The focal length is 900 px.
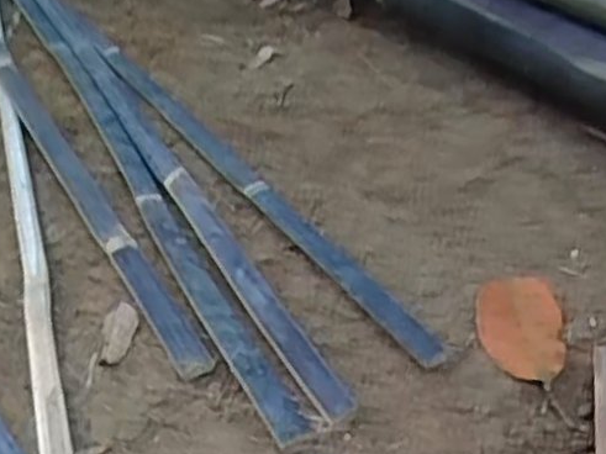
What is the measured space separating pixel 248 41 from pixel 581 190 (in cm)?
64.5

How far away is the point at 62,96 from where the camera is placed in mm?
1214

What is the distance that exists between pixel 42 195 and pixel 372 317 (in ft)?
1.486

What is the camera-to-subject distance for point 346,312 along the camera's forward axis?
77.5cm

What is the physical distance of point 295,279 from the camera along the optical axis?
835mm

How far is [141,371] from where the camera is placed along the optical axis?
0.753m

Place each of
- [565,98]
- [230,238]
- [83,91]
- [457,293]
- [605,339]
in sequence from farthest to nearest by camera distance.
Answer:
[83,91] → [565,98] → [230,238] → [457,293] → [605,339]

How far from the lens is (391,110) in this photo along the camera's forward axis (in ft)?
3.498

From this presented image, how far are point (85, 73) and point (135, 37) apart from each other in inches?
8.58

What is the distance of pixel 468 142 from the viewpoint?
0.992 metres

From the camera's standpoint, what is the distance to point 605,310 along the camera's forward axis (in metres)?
0.727

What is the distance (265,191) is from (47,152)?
315 mm

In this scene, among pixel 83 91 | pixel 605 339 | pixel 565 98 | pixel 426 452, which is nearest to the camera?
pixel 426 452

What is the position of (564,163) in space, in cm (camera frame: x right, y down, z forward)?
(26.9, -6.5, 92.1)

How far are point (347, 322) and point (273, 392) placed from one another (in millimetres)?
106

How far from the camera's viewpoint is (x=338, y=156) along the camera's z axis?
0.998 m

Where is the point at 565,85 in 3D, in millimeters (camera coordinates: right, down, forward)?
(292, -157, 996)

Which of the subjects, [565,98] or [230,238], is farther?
[565,98]

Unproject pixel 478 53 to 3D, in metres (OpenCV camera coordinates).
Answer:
(0.224, -0.222, 1.151)

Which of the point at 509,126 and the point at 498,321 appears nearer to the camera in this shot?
the point at 498,321

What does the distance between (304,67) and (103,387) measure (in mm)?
647

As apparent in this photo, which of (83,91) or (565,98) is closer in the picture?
(565,98)

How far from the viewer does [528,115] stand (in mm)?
1033
